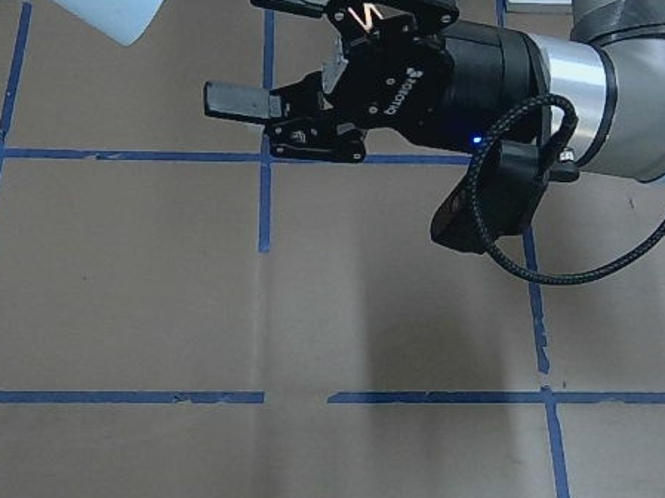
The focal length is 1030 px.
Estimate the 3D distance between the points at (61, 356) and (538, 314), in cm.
41.0
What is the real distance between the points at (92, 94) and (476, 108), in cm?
53.9
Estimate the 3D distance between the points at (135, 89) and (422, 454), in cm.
44.7
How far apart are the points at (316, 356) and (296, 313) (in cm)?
4.6
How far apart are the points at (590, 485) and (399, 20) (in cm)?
45.0
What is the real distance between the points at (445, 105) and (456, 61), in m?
0.03
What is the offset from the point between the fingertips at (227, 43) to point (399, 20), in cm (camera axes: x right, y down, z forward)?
9.2, -1.4, 0.5
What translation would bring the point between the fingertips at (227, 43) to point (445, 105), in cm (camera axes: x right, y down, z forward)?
11.7, 3.1, 1.3
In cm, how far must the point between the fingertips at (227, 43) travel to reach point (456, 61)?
12.4
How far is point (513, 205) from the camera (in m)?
0.54
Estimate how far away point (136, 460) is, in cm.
82.6
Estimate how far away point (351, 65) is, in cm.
55.8
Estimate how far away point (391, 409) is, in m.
0.85
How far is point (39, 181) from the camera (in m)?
0.95
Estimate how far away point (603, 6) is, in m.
0.64
